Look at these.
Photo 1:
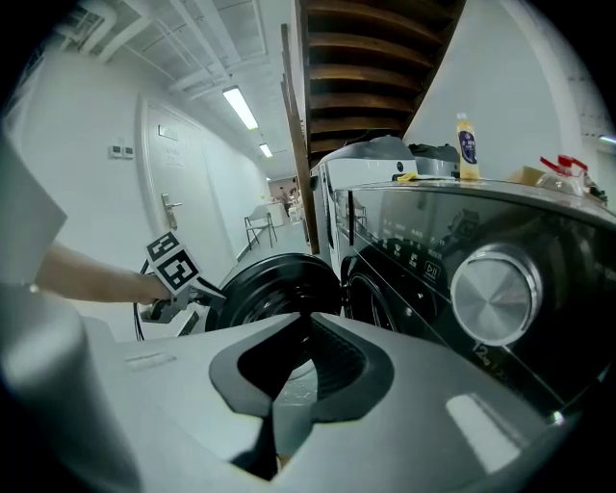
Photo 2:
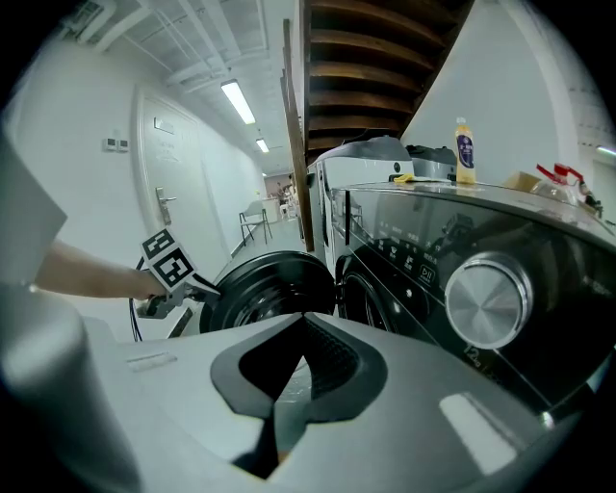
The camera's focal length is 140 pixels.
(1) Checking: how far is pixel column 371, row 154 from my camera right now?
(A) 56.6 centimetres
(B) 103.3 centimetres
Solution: A
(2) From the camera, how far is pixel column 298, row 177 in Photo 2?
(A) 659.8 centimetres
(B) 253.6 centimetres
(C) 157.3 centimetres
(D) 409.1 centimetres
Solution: C
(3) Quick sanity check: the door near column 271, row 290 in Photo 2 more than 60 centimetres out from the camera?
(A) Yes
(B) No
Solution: B
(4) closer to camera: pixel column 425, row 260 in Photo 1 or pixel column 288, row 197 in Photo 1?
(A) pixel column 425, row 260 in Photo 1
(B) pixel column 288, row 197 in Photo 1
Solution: A
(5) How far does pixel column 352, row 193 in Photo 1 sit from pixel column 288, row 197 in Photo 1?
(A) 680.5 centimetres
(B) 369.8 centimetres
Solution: B
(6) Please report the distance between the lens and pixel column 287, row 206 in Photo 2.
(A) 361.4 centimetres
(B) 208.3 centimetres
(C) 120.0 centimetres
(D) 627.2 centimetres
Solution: A
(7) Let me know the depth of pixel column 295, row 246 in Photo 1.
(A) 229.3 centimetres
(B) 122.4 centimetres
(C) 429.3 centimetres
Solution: A
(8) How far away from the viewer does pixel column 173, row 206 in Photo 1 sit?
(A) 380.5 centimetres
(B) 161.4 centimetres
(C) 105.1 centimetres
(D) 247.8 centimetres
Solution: C
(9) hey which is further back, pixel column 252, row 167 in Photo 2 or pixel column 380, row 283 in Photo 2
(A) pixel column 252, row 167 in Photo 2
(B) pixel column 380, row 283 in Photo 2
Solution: A
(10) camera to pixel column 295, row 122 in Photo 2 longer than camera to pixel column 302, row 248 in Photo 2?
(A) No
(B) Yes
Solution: A
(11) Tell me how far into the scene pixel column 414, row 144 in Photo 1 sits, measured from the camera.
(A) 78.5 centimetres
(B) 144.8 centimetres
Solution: A
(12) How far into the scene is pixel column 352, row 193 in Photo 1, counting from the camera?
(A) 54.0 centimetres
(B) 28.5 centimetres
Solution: B
